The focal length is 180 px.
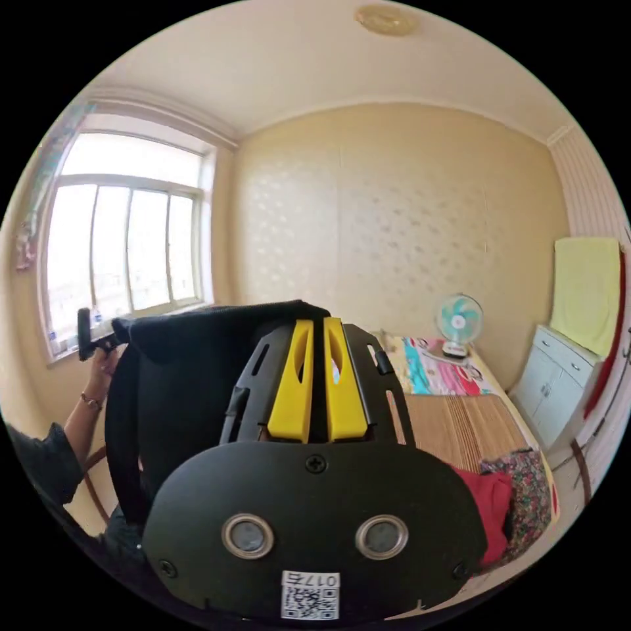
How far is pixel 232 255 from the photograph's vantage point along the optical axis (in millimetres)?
2438

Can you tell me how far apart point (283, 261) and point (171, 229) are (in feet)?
5.207

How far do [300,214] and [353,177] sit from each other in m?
0.733

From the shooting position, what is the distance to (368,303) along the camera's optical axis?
197.5cm

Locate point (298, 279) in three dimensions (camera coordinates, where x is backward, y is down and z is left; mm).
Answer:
(-2192, -517, 226)

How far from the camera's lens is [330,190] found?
5.717 feet

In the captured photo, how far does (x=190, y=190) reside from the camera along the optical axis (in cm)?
180.3

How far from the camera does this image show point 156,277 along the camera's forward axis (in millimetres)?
1692

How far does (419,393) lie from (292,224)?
212.3 centimetres

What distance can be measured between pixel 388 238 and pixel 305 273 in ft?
3.286

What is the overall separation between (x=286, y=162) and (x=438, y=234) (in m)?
1.973

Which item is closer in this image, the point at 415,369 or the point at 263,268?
the point at 415,369

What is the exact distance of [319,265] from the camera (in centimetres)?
205.0

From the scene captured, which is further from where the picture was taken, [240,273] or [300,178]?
[240,273]

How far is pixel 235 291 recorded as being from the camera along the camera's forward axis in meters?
2.604

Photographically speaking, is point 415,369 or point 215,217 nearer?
point 415,369

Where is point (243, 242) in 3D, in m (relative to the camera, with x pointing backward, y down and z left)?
(-2.314, -1.113, 1.017)

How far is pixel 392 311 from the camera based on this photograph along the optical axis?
1908mm

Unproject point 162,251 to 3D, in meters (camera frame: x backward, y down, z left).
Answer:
(-1.702, -0.873, 1.907)

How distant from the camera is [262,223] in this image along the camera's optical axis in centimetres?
213.2

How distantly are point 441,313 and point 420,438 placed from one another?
1176 millimetres
